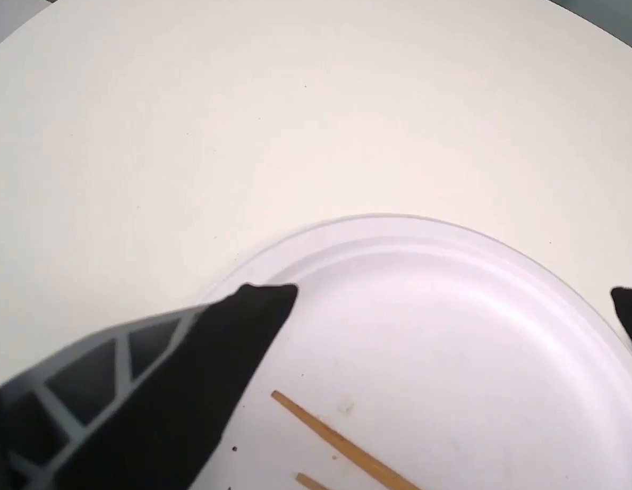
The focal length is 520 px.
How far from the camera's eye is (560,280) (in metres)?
0.292

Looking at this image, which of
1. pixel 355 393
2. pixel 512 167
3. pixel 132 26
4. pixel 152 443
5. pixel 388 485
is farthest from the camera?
pixel 512 167

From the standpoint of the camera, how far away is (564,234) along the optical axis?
0.344 meters

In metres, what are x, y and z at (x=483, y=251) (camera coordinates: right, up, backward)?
(0.095, -0.006, -0.293)

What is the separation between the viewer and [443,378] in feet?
0.837

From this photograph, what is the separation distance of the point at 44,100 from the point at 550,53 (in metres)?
0.477

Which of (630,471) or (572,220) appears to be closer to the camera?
(630,471)

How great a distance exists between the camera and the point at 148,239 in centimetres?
26.0

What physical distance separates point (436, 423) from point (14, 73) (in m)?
0.284

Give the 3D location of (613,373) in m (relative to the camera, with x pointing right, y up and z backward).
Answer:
(0.162, -0.077, -0.268)

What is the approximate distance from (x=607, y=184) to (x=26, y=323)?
40.7cm

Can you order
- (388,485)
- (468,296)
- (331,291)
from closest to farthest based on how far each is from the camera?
1. (388,485)
2. (331,291)
3. (468,296)

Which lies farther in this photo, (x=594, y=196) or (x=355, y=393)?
(x=594, y=196)

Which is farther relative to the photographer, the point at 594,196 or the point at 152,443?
the point at 594,196

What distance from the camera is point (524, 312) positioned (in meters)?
0.289

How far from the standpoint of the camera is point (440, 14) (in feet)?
1.571

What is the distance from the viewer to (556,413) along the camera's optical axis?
259 millimetres

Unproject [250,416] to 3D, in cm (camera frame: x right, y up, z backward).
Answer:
(-2.7, -6.9, -22.4)

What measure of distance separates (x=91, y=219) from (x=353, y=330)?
0.132 metres

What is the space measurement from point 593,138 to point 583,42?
0.210 m

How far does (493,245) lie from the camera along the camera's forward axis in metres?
0.295

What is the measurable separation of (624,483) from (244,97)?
0.308 m

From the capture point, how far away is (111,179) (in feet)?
0.889
